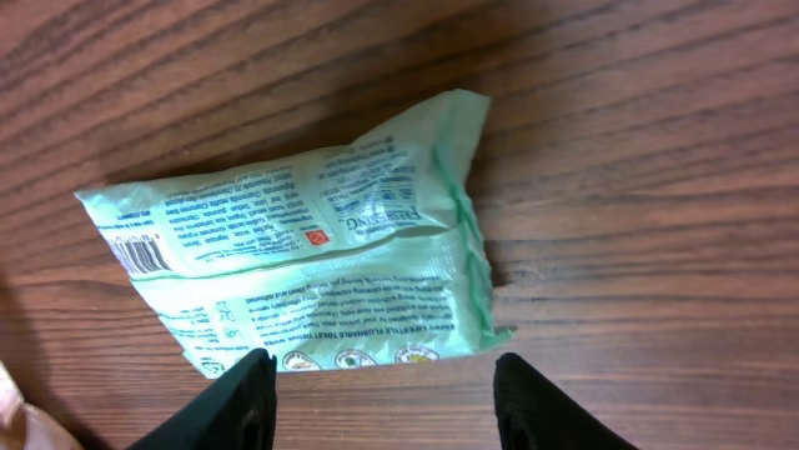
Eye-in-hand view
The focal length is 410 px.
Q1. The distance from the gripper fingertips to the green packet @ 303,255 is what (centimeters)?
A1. The distance separating the green packet @ 303,255 from the fingertips is 4 cm.

